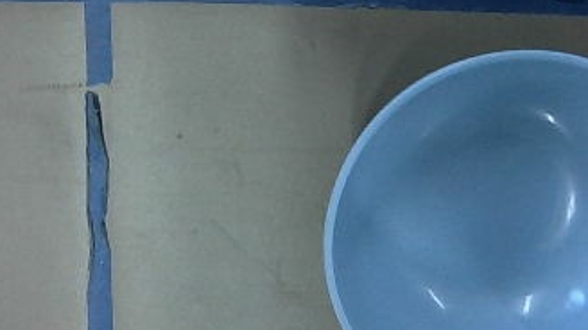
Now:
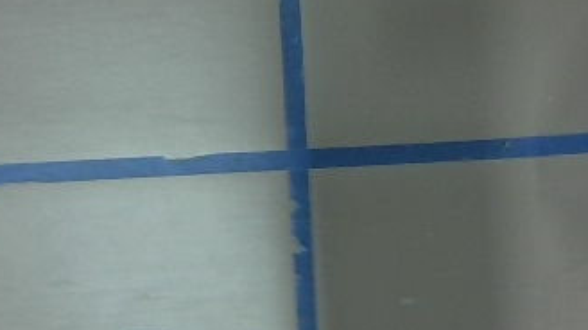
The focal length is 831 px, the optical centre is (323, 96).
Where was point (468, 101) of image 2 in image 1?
out of view
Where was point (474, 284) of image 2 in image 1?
out of view
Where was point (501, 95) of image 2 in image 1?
out of view
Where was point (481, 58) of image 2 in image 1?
out of view
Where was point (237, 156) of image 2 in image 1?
out of view
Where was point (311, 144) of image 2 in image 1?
out of view
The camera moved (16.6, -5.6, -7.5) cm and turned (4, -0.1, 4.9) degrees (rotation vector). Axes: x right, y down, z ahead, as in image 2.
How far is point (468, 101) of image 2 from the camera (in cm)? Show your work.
In image 1: out of view, so can't triangulate
Depth ≈ 40.2 cm
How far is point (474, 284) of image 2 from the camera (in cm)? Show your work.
In image 1: out of view, so can't triangulate
Depth ≈ 41.6 cm
